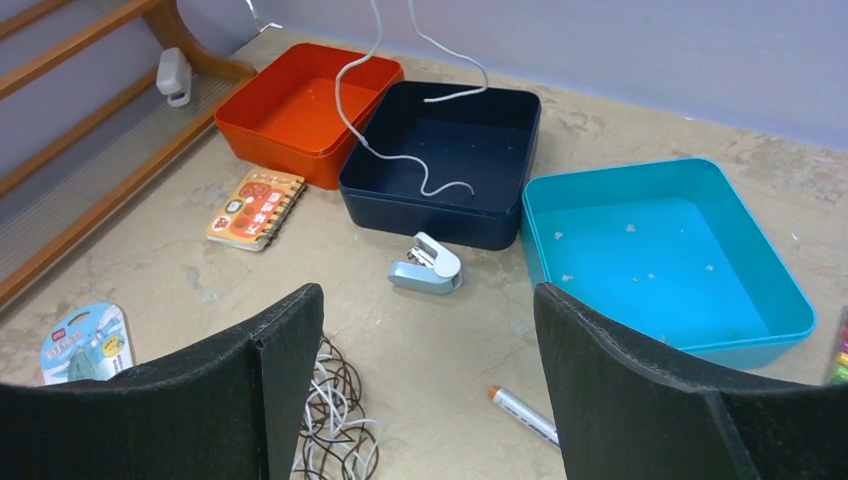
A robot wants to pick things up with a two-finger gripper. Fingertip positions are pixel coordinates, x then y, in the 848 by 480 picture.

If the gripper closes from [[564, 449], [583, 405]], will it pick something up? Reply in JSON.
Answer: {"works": false, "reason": "misses"}

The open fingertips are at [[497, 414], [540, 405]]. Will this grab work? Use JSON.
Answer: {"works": false, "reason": "slips"}

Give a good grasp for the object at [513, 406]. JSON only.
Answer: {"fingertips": [[505, 426], [531, 393]]}

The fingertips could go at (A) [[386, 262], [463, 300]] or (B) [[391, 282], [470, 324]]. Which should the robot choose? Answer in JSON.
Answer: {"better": "A", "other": "finger_hits_object"}

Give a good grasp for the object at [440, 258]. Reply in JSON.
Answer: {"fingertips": [[402, 251], [470, 287]]}

